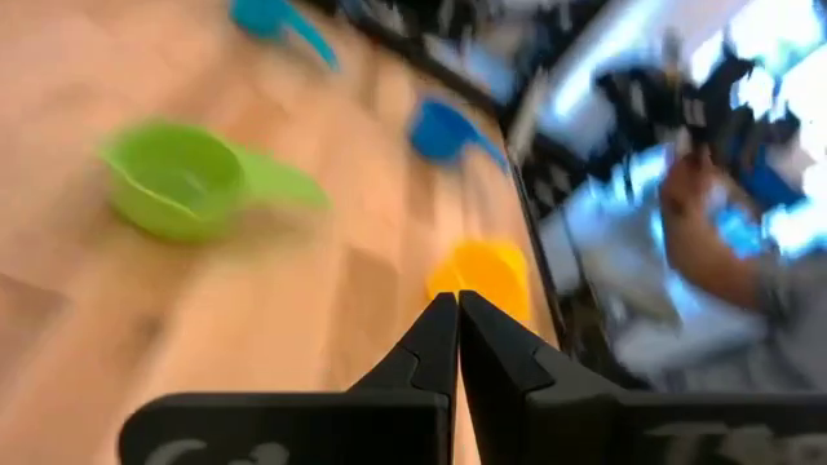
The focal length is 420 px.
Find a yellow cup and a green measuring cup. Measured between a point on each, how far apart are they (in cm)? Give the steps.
Yellow cup: at (483, 269), depth ≈ 33.1 cm
Green measuring cup: at (190, 178), depth ≈ 27.5 cm
Difference across the image ≈ 21.2 cm
Depth difference = 33.1 - 27.5 = 5.6 cm
Straight-line distance = √(difference across the image² + depth difference²) = √(21.2² + 5.6²) = 21.9 cm
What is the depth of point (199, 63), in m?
0.374
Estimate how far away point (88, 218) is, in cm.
23.1
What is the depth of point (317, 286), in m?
0.292
